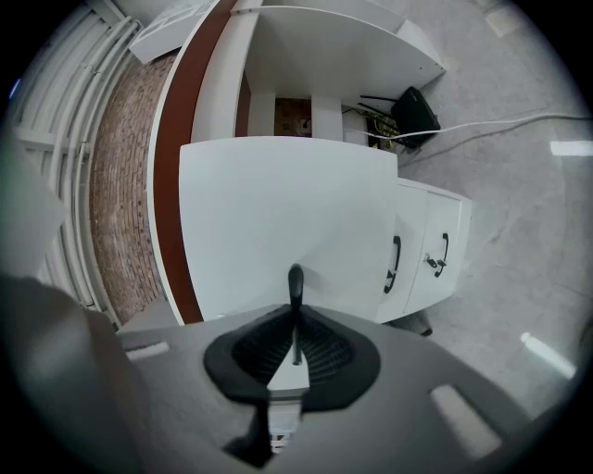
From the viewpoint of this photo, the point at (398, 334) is 2 in away.
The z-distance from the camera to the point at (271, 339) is 3 in.
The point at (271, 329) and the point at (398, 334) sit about 3 in from each other.
